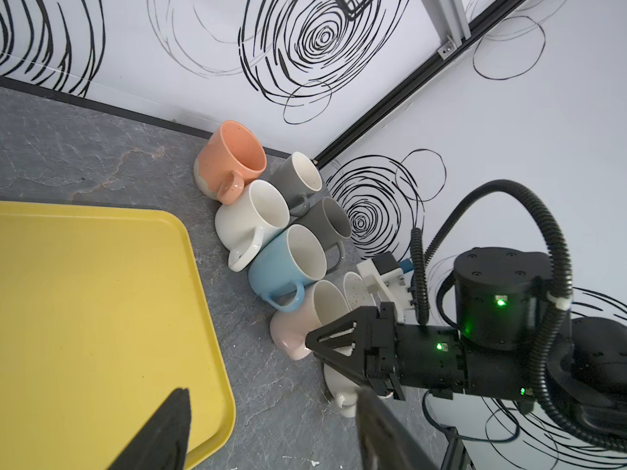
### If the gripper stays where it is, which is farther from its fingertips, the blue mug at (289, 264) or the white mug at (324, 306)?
the white mug

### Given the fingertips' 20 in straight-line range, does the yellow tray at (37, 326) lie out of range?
nope

